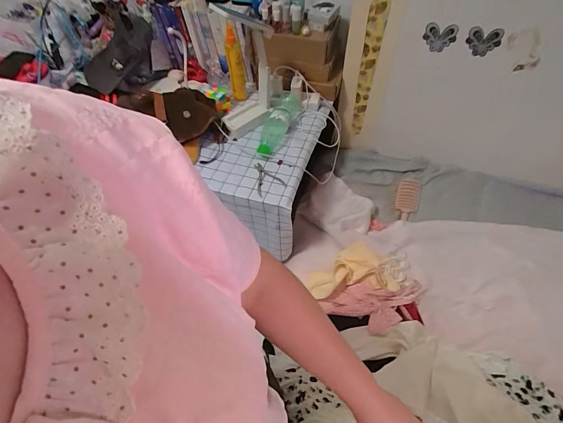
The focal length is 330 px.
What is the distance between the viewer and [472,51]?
2.808 feet

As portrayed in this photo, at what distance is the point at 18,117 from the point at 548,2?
3.629 feet

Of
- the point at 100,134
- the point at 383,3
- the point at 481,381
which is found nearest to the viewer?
the point at 100,134

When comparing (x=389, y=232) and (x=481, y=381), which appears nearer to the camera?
(x=481, y=381)

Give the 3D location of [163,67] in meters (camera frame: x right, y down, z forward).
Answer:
(-0.378, -0.462, 1.063)

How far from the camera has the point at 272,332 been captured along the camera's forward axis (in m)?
0.373

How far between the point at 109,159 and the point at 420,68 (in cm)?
101.7

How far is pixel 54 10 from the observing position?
1082mm

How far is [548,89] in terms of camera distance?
0.891m

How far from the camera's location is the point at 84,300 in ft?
0.557

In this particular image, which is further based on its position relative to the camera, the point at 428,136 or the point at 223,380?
the point at 428,136

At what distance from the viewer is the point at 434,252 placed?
3.126 feet

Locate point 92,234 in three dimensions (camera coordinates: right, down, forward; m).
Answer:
(-0.101, 0.012, 0.177)

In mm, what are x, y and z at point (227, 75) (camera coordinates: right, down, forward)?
(-171, -428, 1044)

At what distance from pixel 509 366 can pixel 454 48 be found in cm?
79.4

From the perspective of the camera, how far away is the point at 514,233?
951 mm

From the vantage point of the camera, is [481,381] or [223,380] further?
[481,381]

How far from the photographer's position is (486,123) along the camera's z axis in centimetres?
102.3

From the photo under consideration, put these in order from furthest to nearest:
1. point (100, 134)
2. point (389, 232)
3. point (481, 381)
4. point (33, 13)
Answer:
point (33, 13), point (389, 232), point (481, 381), point (100, 134)

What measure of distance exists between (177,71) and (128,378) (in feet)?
3.395

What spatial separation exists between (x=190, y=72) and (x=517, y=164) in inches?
43.07

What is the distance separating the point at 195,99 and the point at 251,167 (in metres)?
0.252

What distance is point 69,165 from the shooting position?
0.561ft
